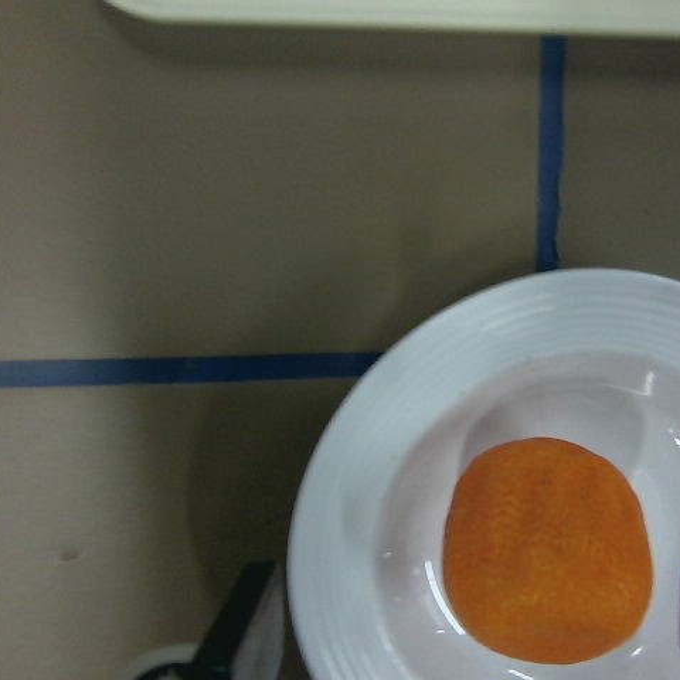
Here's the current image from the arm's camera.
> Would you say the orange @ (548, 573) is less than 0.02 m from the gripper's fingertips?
No.
